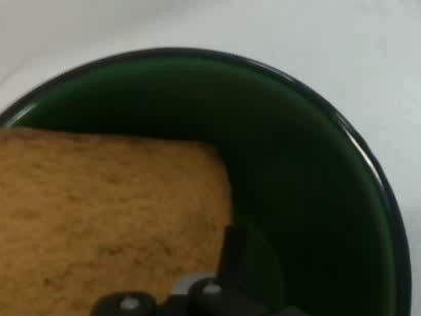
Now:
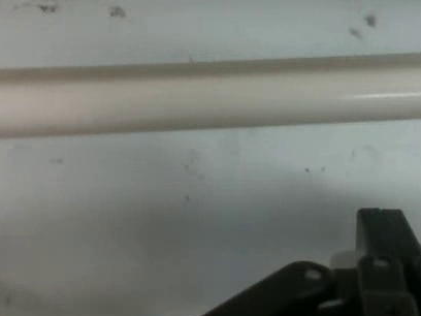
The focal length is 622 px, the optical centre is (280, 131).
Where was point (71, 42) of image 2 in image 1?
out of view
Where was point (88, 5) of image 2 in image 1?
out of view
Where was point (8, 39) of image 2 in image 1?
out of view
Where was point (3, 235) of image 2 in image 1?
out of view
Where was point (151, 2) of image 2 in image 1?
out of view
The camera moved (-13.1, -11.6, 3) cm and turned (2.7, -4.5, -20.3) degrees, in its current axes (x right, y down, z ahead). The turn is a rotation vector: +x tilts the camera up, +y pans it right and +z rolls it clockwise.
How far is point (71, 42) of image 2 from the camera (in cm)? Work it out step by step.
In image 1: out of view, so can't triangulate
Estimated depth: about 31.6 cm
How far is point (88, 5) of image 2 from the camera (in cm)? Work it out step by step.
In image 1: out of view, so can't triangulate
Estimated depth: about 32.6 cm
